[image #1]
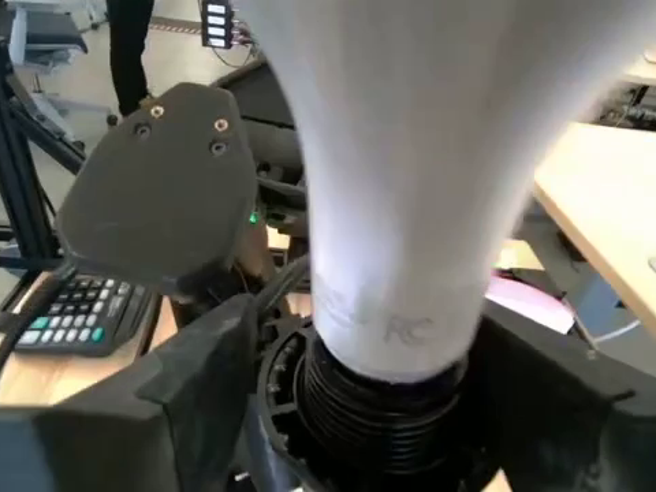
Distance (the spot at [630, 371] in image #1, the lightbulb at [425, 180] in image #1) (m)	0.044
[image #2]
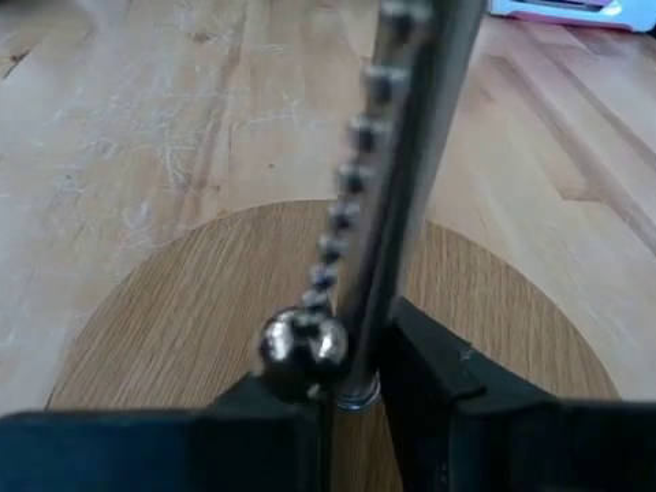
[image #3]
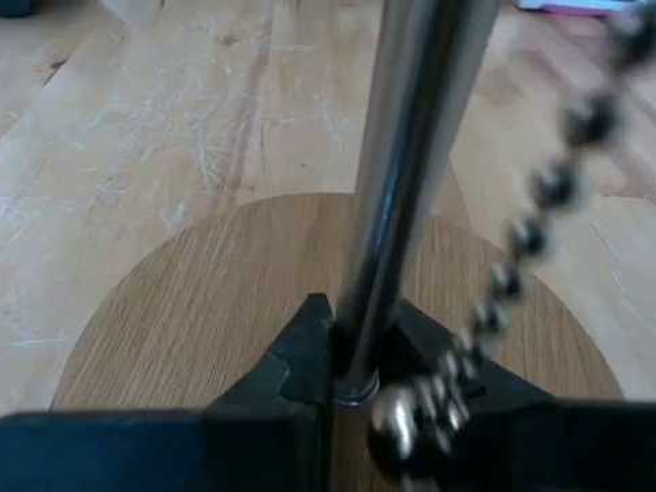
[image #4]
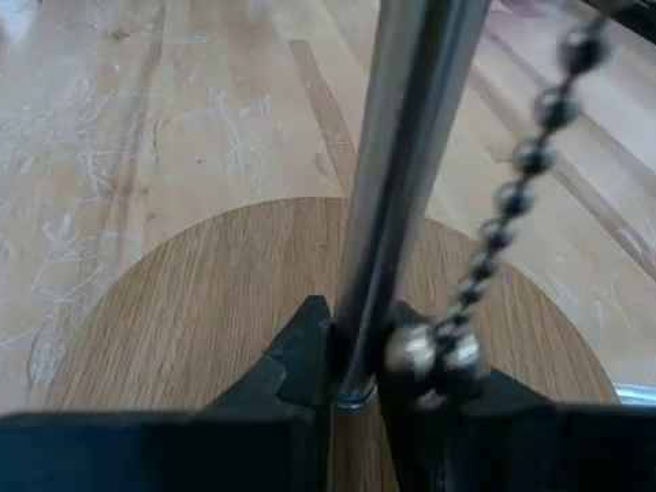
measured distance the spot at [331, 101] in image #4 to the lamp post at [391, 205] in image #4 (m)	0.221
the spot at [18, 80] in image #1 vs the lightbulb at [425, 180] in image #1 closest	lightbulb at [425, 180] in image #1
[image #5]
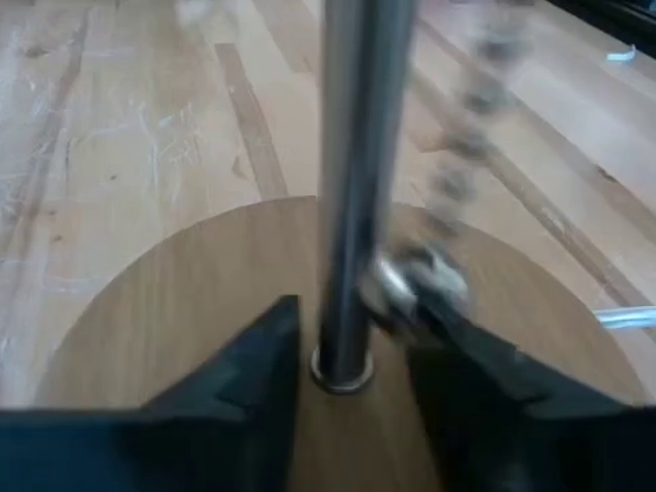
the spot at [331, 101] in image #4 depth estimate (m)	0.275
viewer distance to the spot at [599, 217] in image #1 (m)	0.775
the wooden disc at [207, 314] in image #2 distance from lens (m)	0.129
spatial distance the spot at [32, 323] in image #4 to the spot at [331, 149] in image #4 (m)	0.160
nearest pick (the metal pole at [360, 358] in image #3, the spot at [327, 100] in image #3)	metal pole at [360, 358] in image #3
